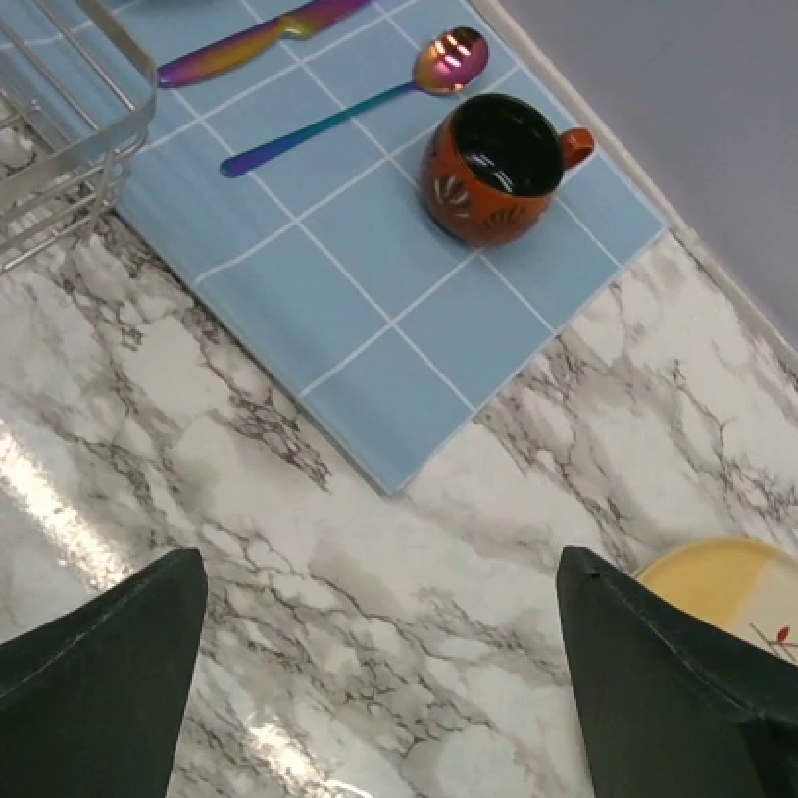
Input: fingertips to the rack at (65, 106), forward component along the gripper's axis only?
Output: About 0.343 metres.
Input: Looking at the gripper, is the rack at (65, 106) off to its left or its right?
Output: Left.
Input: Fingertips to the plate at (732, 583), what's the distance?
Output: About 0.380 metres.
